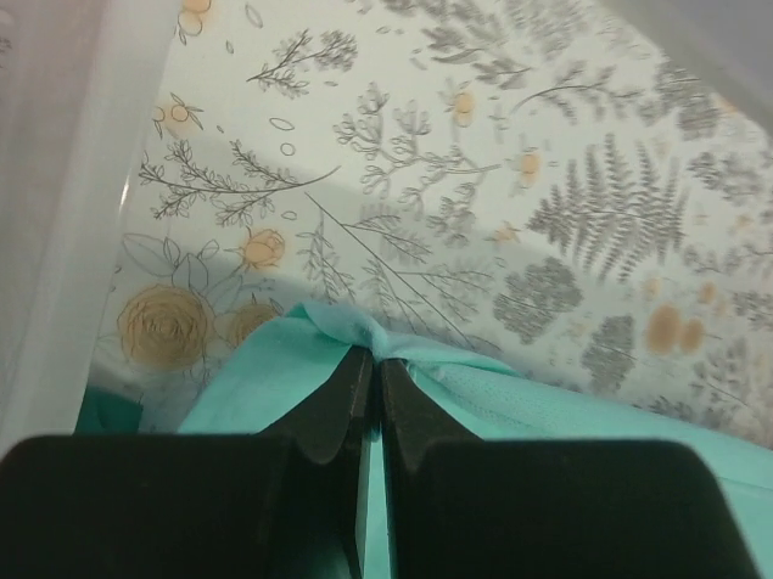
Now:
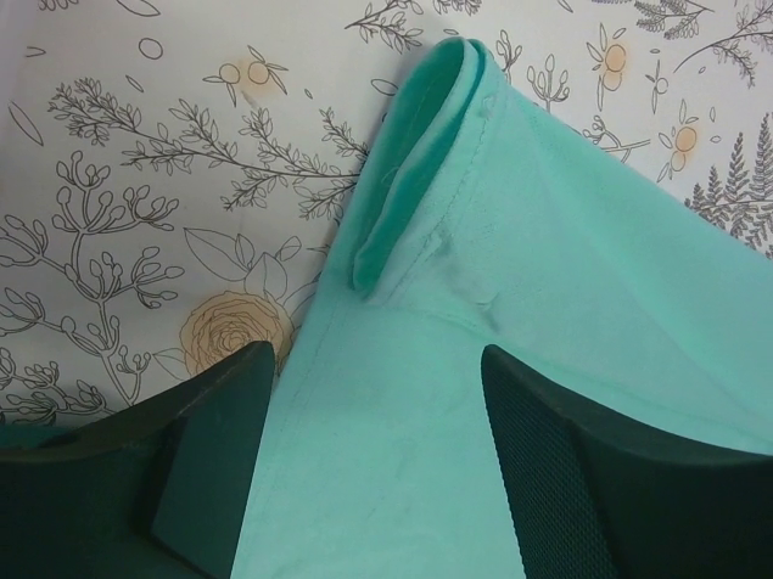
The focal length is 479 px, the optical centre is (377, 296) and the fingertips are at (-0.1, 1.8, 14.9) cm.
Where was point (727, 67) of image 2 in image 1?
[552, 110]
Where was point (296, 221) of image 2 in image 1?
[214, 228]
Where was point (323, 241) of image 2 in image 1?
[237, 244]
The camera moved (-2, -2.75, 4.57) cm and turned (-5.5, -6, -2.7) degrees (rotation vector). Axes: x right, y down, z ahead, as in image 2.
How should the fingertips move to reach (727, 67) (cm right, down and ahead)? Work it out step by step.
Same point in image 1: (552, 110)
Lens distortion: small
Corrected for the turn = (552, 110) rotated by (5.5, 6, 2.7) degrees = (631, 55)
Disparity in x = 631 − 727 = -96 px
Pixels from centre = 631 − 377 = 254 px
Depth = (focal length × move right − pixels from centre × move ahead) / disparity = (479 × (-2) − 254 × 4.57) / (-96) = (-958 − 1160.78) / (-96) = -2118.78 / (-96) = 22.1 cm
Right of the camera ≈ 16.4 cm
Down from the camera ≈ -10.7 cm
Offset = (right, down, depth) − fingertips = (16.4, -10.7, 22.1) − (-0.1, 1.8, 14.9) = (16.5, -12.5, 7.2) cm
Between the fingers? no
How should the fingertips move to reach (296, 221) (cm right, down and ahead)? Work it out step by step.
Same point in image 1: (214, 228)
Lens distortion: small
Corrected for the turn = (214, 228) rotated by (5.5, 6, 2.7) degrees = (270, 177)
Disparity in y = 177 − 221 = -44 px
Pixels from centre = 177 − 296 = -119 px
Depth = (focal length × move down − pixels from centre × move ahead) / disparity = (479 × (-2.75) − (-119) × 4.57) / (-44) = (-1317.25 − (-543.83)) / (-44) = -773.42 / (-44) = 17.6 cm
Right of the camera = (x − centre x) × depth / focal length = (296 − 377) × 17.6 / 479 = -3.0 cm
Down from the camera = (y − centre y) × depth / focal length = (221 − 296) × 17.6 / 479 = -2.8 cm
Offset = (right, down, depth) − fingertips = (-3.0, -2.8, 17.6) − (-0.1, 1.8, 14.9) = (-2.9, -4.6, 2.7) cm
Between the fingers? no
